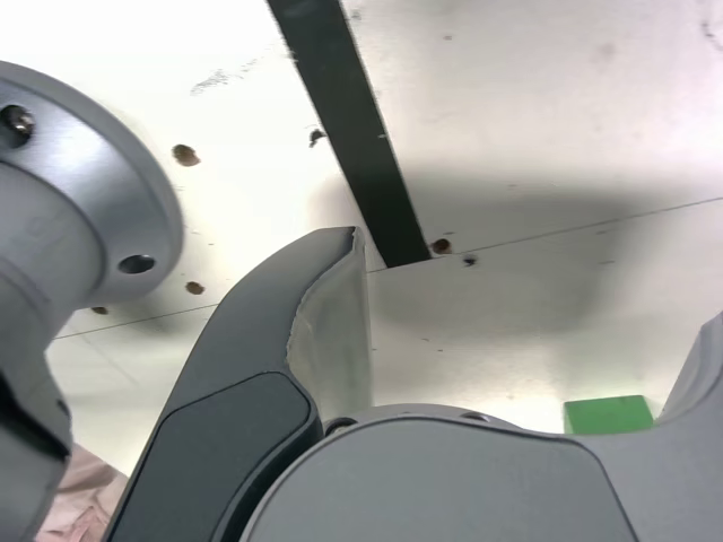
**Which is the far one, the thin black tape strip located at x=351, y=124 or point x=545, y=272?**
point x=545, y=272

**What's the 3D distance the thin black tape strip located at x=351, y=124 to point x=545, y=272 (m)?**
0.101 metres

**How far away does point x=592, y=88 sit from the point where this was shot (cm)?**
13.3 centimetres

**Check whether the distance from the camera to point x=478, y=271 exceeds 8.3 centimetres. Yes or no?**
yes

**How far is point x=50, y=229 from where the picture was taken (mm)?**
144 millimetres

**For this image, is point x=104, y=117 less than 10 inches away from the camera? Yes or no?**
yes

